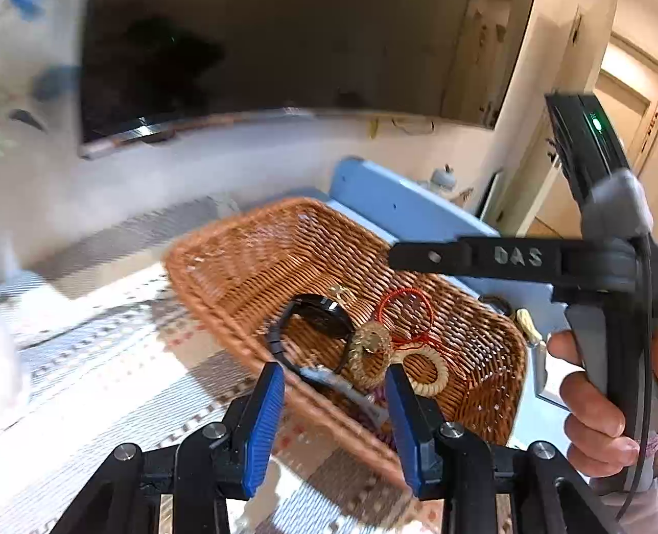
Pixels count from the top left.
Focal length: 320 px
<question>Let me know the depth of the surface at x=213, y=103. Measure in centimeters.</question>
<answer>20.2</answer>
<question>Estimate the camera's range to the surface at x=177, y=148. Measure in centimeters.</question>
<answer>30.3</answer>
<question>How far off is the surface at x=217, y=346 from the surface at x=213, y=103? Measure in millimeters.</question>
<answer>198</answer>
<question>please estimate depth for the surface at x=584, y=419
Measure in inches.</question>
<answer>4.1</answer>
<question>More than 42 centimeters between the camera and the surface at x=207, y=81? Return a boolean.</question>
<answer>False</answer>
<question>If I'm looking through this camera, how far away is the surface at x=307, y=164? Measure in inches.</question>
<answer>19.0</answer>
